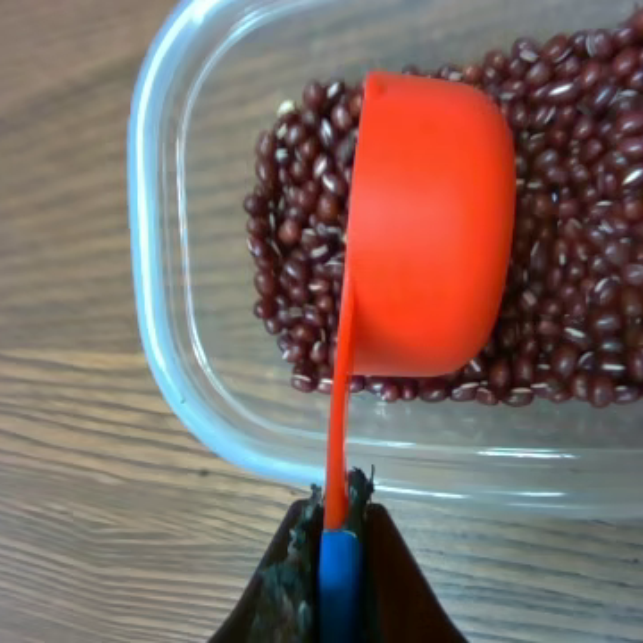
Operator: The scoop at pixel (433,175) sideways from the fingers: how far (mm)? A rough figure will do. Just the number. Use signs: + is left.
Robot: -13
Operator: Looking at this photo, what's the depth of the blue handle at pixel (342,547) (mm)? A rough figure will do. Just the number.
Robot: 72
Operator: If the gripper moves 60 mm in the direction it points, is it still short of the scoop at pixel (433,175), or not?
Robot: nope
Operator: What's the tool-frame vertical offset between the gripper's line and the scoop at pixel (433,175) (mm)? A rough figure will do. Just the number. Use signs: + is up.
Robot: 52
